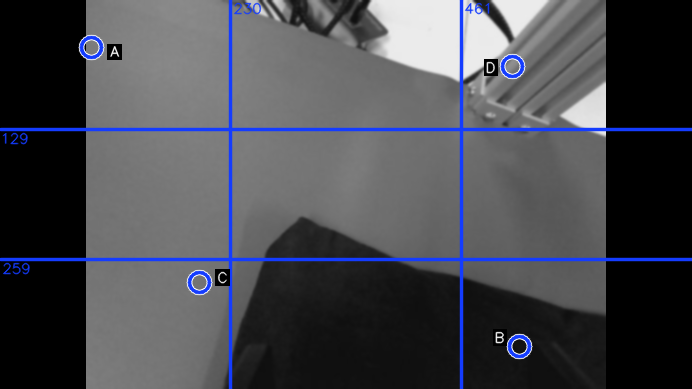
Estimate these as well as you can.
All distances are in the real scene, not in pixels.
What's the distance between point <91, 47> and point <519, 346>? The distance is about 35.4 centimetres.
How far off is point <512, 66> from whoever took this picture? Its depth is about 32.5 centimetres.
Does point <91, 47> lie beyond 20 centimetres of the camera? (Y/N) Y
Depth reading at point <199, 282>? Looks like 26.7 centimetres.
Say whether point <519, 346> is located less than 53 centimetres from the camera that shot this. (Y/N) Y
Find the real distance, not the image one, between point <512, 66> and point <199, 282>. Roughly 26.3 centimetres in a straight line.
